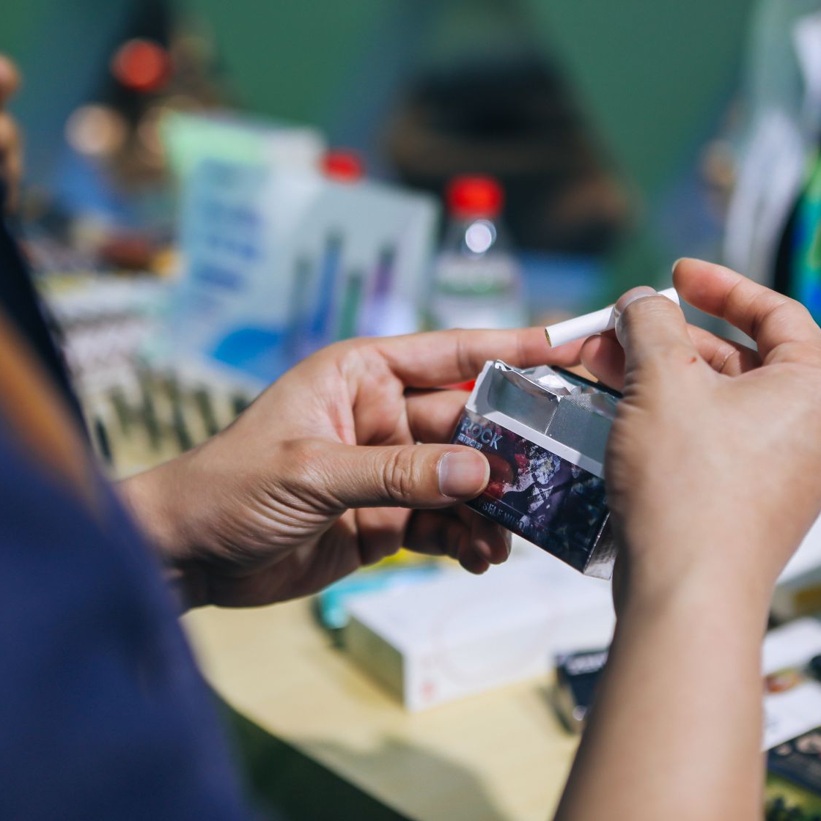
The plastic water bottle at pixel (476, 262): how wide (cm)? 5.6 cm
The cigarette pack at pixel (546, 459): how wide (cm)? 5.5 cm
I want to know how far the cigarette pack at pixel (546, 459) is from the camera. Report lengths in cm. Looks like 51.1 cm.
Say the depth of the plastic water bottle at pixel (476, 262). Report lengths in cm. 98.4 cm from the camera.
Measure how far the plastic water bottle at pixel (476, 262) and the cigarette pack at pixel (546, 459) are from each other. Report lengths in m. Around 0.488 m.
